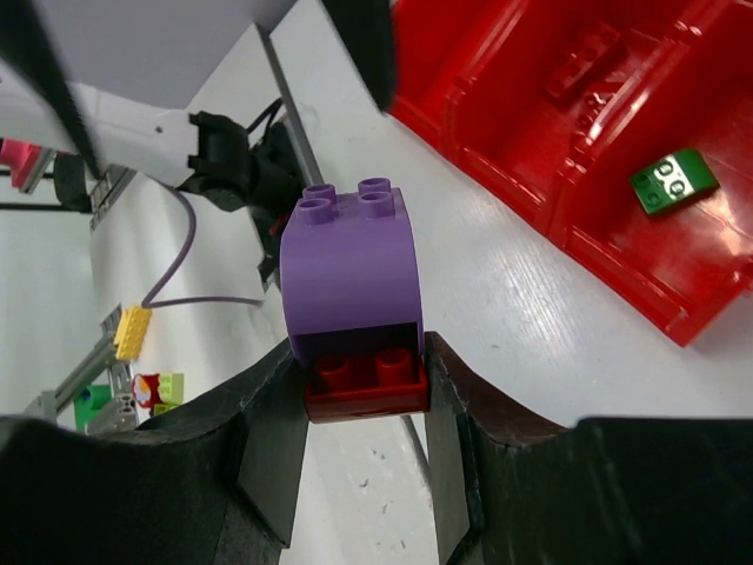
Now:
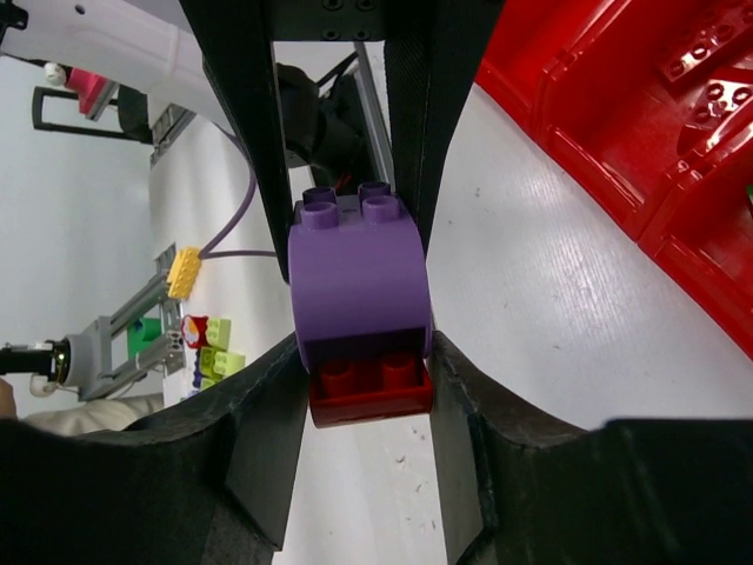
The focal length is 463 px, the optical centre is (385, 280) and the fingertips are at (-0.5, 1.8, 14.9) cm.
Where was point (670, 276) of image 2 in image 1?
[579, 263]
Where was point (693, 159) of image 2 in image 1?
[576, 155]
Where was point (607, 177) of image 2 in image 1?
[515, 183]
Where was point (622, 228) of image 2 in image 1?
[534, 227]
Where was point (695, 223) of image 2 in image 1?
[592, 213]
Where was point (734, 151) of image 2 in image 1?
[608, 145]
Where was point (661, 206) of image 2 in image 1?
[559, 200]
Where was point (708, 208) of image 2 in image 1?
[600, 199]
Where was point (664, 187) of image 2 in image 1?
[557, 183]
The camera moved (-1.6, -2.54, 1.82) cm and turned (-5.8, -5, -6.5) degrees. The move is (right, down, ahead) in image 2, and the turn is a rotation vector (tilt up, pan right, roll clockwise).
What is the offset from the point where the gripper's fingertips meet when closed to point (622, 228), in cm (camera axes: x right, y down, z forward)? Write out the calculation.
Same point in image 1: (534, 227)
Lens distortion: small, but the parallax is too slight for a reliable depth
Estimated depth ≈ 32.8 cm
Right of the camera ≈ 17.0 cm
Down from the camera ≈ -3.6 cm
Offset = (right, down, depth) - fingertips = (17.0, -3.6, 32.8) - (-0.5, 1.8, 14.9) = (17.5, -5.4, 17.9) cm
Would the fingertips close on that exact spot? no
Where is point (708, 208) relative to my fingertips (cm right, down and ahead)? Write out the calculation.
Same point in image 1: (600, 199)
Lens distortion: too large to triangulate
Estimated depth ≈ 28.8 cm
Right of the camera ≈ 20.4 cm
Down from the camera ≈ -4.5 cm
Offset = (right, down, depth) - fingertips = (20.4, -4.5, 28.8) - (-0.5, 1.8, 14.9) = (20.9, -6.3, 13.9) cm
Would the fingertips close on that exact spot? no
